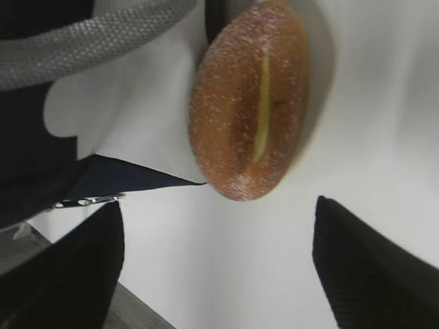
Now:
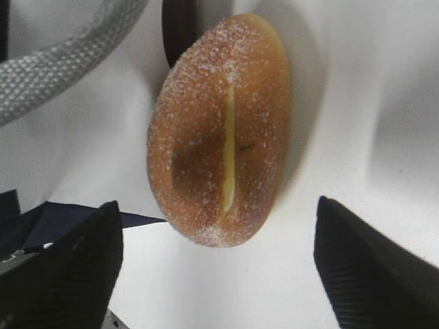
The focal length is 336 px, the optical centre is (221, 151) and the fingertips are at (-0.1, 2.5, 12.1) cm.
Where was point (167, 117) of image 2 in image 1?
[212, 78]
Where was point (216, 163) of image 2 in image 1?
[251, 118]
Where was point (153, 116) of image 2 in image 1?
[197, 79]
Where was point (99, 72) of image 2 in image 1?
[159, 39]
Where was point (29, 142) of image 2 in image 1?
[91, 94]
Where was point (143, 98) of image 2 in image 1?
[187, 65]
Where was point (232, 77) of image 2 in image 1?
[266, 48]
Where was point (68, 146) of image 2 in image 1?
[120, 102]
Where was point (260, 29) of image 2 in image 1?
[288, 12]
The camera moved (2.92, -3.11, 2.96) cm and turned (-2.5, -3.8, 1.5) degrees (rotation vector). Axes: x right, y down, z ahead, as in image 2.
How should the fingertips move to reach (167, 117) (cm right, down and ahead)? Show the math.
Same point in image 1: (212, 78)
Lens distortion: small
Without the rotation = (212, 78) rotated by (2.5, 3.8, -1.5) degrees = (232, 62)
Disparity in x = 232 - 167 = 65 px
Pixels from centre = 232 - 221 = 11 px
Depth = (focal length * move right - pixels from centre * move ahead) / disparity = (336 * 2.92 - 11 * 2.96) / 65 = (981.12 - 32.56) / 65 = 948.56 / 65 = 14.6 cm
Right of the camera = (x - centre x) * depth / focal length = (167 - 221) * 14.6 / 336 = -2.3 cm
Down from the camera = (y - centre y) * depth / focal length = (117 - 151) * 14.6 / 336 = -1.5 cm
Offset = (right, down, depth) - fingertips = (-2.3, -1.5, 14.6) - (-0.1, 2.5, 12.1) = (-2.2, -4.0, 2.5) cm
If I closed now, would that point be between the fingertips? no
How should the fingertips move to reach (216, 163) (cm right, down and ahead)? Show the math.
Same point in image 1: (251, 118)
Lens distortion: small
Without the rotation = (251, 118) rotated by (2.5, 3.8, -1.5) degrees = (273, 102)
Disparity in y = 102 - 163 = -61 px
Pixels from centre = 102 - 151 = -49 px
Depth = (focal length * move down - pixels from centre * move ahead) / disparity = (336 * (-3.11) - (-49) * 2.96) / (-61) = (-1044.96 - (-145.04)) / (-61) = -899.92 / (-61) = 14.8 cm
Right of the camera = (x - centre x) * depth / focal length = (216 - 221) * 14.8 / 336 = -0.2 cm
Down from the camera = (y - centre y) * depth / focal length = (163 - 151) * 14.8 / 336 = 0.5 cm
Offset = (right, down, depth) - fingertips = (-0.2, 0.5, 14.8) - (-0.1, 2.5, 12.1) = (-0.1, -2.0, 2.7) cm
If I closed now, would that point be between the fingertips? no
